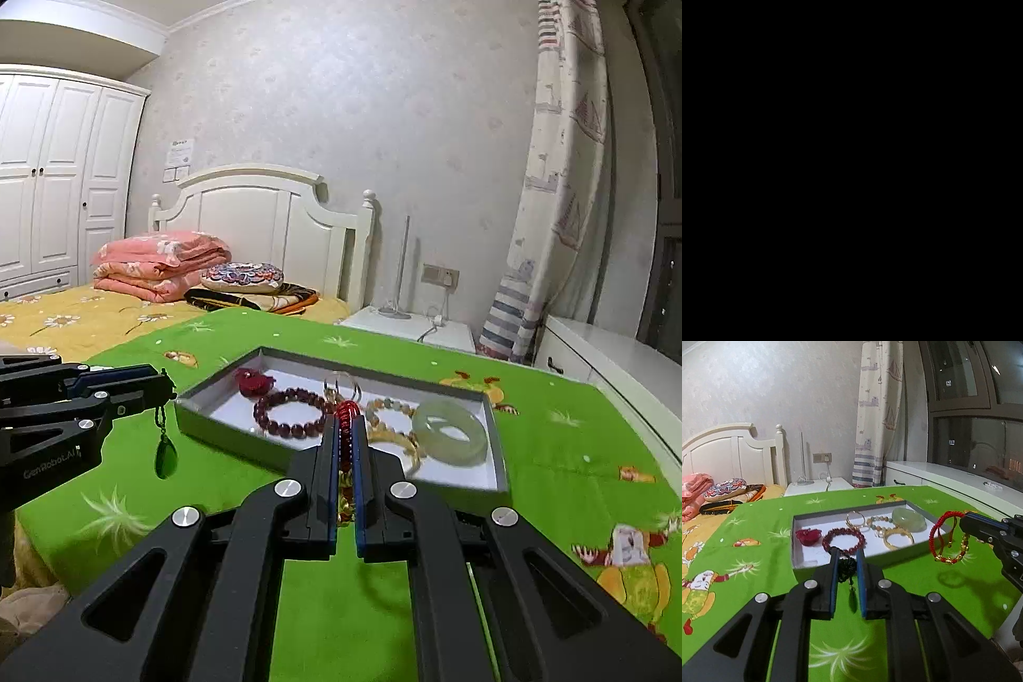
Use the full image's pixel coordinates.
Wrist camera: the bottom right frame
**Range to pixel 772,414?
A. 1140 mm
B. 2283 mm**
A. 1140 mm

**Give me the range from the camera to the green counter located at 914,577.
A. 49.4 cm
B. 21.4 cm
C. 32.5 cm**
B. 21.4 cm

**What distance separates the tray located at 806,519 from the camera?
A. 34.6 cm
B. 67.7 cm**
A. 34.6 cm

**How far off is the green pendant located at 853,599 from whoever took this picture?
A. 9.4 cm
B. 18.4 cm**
B. 18.4 cm

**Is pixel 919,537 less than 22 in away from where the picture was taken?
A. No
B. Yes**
B. Yes

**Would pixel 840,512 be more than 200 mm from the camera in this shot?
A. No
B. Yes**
B. Yes

